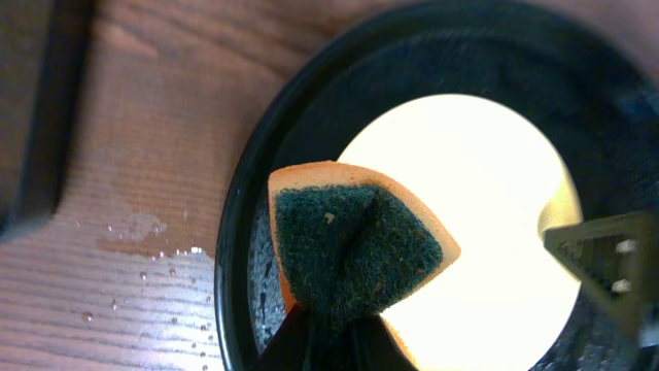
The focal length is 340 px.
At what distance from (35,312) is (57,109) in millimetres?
108

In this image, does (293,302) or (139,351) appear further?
(139,351)

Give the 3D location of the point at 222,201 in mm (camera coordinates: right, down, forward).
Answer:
(-64, 9, 197)

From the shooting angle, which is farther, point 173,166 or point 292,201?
point 173,166

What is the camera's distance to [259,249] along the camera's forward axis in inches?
7.68

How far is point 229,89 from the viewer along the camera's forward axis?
0.201m

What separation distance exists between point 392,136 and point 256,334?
144 millimetres

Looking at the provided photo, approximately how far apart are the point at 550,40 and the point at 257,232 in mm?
244

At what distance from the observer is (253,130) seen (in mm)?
185

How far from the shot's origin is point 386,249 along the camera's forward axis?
0.085 metres

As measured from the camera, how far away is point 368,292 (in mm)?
83

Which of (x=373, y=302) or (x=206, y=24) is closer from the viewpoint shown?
(x=373, y=302)

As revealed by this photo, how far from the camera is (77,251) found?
0.180 metres

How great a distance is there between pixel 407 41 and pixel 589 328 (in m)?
0.245

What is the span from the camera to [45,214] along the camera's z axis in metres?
0.174

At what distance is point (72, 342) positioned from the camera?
0.583 feet

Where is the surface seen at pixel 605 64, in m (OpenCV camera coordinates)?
(0.203, -0.090, 0.246)
